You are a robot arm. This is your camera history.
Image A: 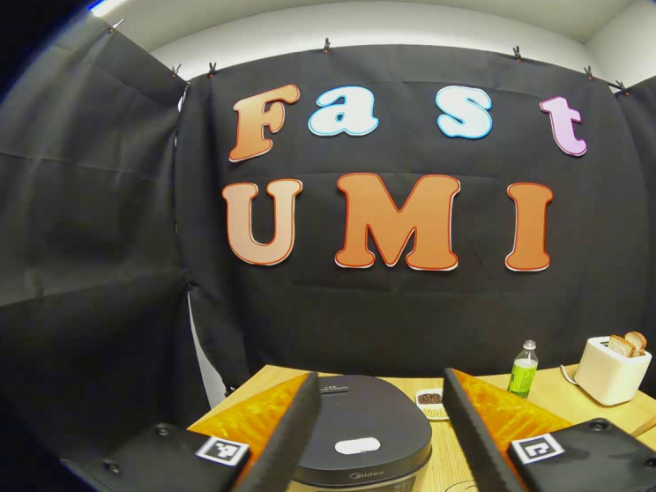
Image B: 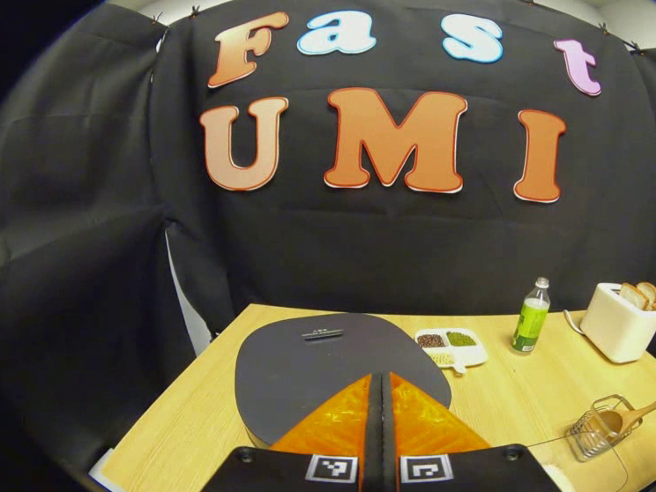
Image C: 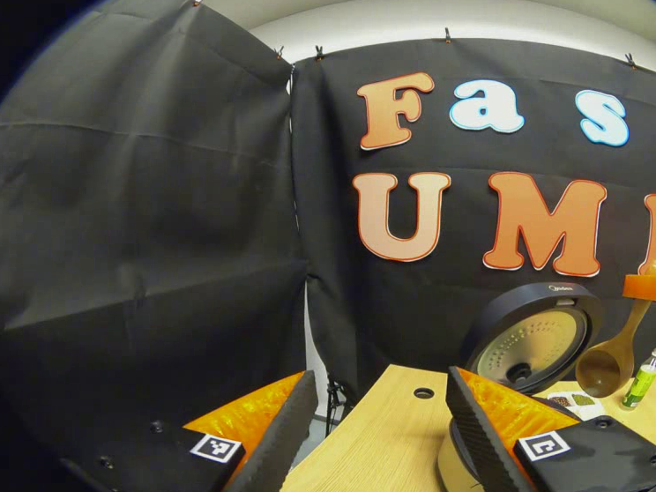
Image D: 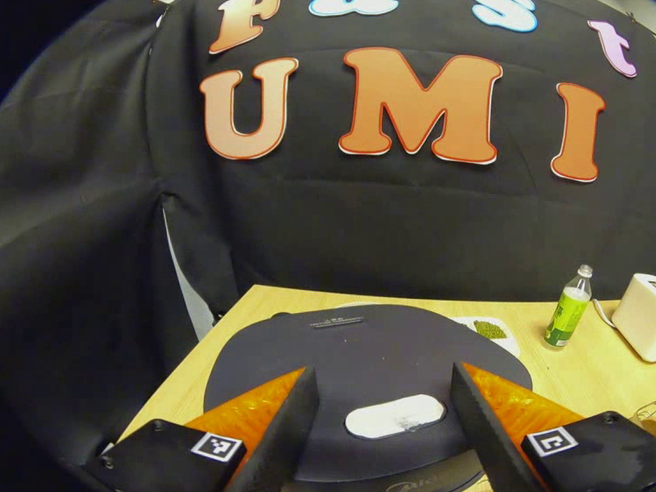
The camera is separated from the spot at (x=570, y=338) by 43.3 centimeters.
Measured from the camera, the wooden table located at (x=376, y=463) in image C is 39.3 centimeters away.
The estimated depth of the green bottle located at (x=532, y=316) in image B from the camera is 47.7 centimeters.
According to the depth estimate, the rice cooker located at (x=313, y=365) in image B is 27.7 centimeters from the camera.
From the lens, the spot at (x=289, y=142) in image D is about 65.9 centimeters away.
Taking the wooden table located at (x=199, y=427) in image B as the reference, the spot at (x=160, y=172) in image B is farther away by 49.0 centimeters.
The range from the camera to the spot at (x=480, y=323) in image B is 68.3 centimeters.
